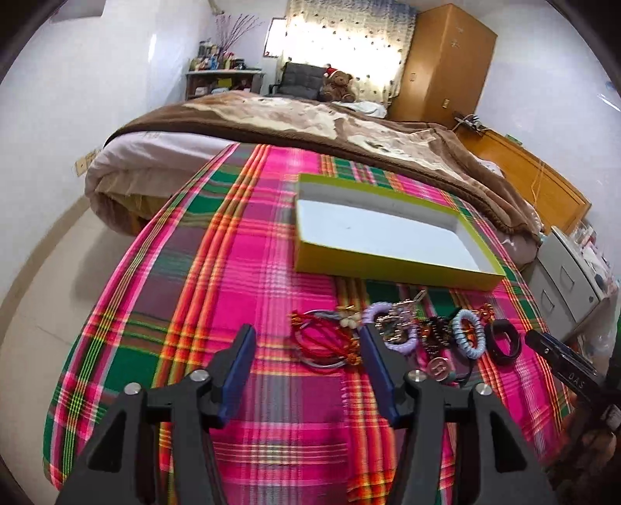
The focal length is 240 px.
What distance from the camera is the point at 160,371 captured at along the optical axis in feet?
0.406

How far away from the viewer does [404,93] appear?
1.821 m

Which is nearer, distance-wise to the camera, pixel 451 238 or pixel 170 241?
pixel 170 241

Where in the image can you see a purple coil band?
(392,330)

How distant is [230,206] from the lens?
264 mm

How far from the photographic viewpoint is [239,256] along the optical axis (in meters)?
0.211

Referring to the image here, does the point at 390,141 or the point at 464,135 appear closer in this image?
the point at 390,141

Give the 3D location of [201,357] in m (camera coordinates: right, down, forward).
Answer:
(-0.070, 0.060, 0.140)

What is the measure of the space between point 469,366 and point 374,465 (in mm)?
131

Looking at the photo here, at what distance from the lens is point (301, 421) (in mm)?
125

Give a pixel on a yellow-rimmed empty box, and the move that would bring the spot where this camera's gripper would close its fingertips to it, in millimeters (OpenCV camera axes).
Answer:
[388, 267], offset (76, -34, 81)

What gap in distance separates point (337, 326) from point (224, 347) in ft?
0.281

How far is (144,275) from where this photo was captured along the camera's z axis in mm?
170

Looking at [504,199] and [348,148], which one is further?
[504,199]

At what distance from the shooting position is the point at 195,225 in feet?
0.747

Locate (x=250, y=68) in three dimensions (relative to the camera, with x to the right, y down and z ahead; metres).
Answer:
(-0.598, -2.109, 1.821)

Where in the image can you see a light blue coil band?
(470,336)

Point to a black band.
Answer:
[503, 342]

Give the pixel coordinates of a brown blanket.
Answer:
(311, 120)

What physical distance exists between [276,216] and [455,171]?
125.8 cm

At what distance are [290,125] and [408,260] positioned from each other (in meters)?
0.834

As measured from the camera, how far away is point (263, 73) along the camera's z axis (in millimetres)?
1893
